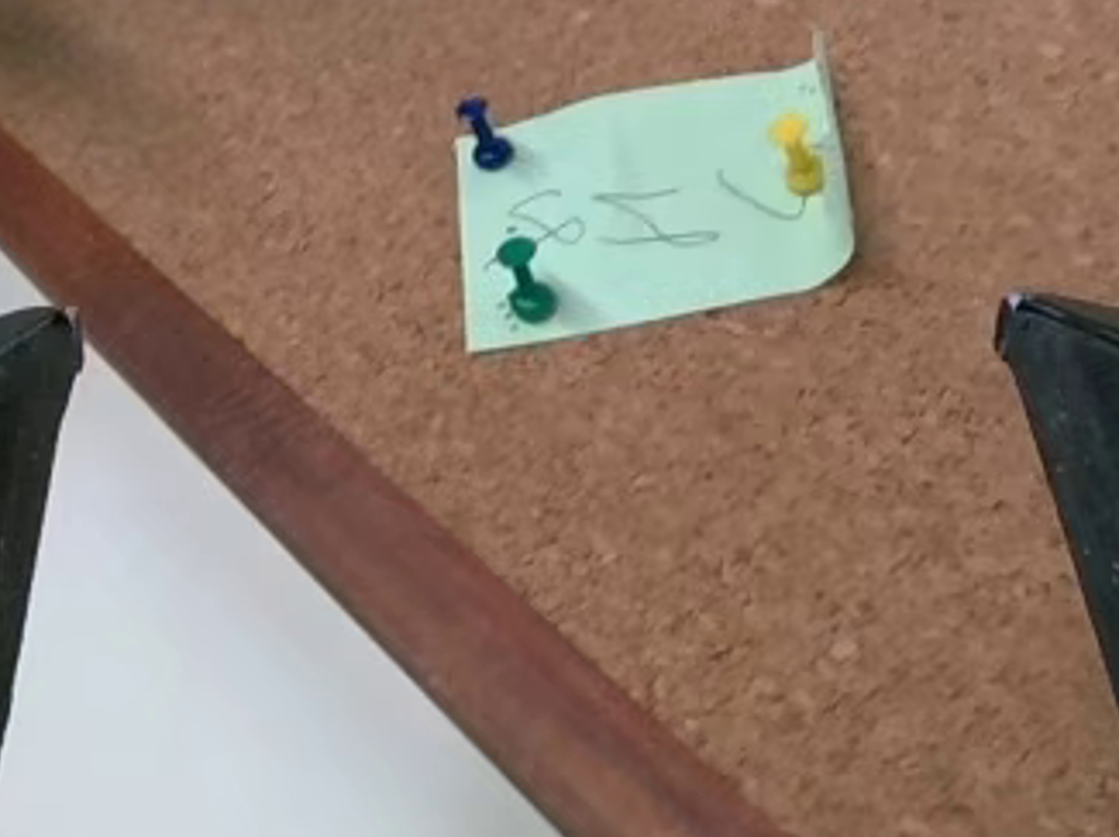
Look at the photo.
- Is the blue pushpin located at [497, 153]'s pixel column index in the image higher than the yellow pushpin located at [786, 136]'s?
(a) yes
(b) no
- b
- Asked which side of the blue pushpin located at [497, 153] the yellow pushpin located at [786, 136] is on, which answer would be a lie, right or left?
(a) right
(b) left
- b
